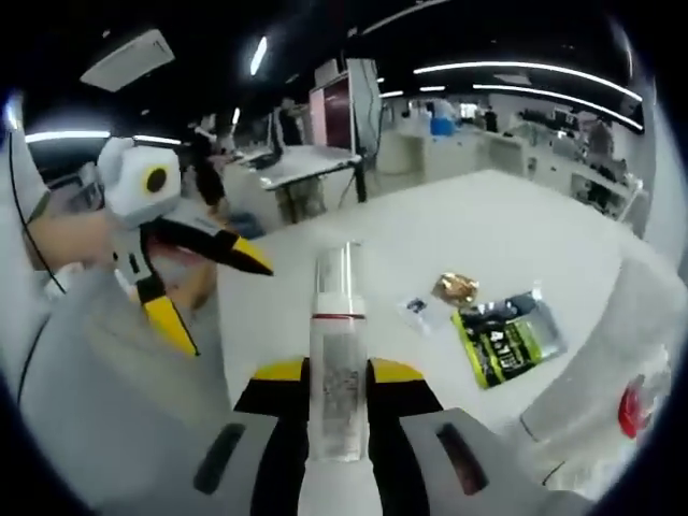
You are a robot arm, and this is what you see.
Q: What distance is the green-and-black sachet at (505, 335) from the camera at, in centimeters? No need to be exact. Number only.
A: 21
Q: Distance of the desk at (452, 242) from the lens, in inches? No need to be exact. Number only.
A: 16
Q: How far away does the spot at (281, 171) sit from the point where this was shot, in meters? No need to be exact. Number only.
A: 0.62
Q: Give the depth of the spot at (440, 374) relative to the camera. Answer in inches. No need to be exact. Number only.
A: 8
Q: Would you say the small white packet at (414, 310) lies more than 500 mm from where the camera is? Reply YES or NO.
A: NO
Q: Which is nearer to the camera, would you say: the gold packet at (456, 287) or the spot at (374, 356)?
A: spot at (374, 356)
